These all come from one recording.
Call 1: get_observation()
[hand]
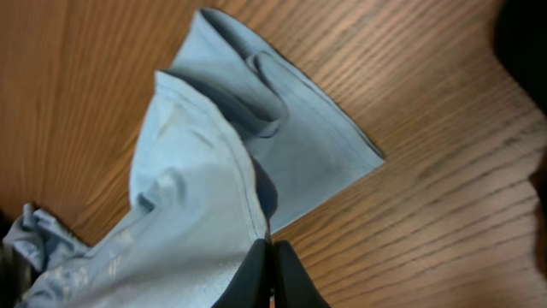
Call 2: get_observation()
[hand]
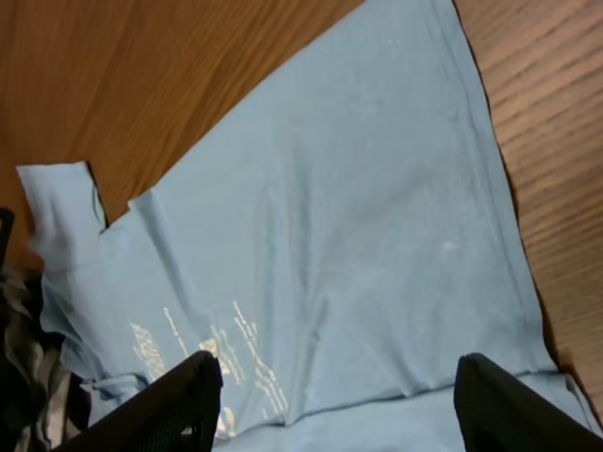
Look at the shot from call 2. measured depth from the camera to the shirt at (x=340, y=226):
27.4 centimetres
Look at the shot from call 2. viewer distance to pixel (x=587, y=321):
19.3 centimetres
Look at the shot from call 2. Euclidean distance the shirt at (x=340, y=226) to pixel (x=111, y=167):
28.7 centimetres
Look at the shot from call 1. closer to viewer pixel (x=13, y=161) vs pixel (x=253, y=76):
pixel (x=253, y=76)
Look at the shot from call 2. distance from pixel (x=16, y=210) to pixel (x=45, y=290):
13.0 centimetres
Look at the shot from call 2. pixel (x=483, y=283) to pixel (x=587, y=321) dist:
5.3 centimetres
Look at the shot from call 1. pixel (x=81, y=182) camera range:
35.4 centimetres
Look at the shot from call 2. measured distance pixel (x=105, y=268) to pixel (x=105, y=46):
25.3 centimetres
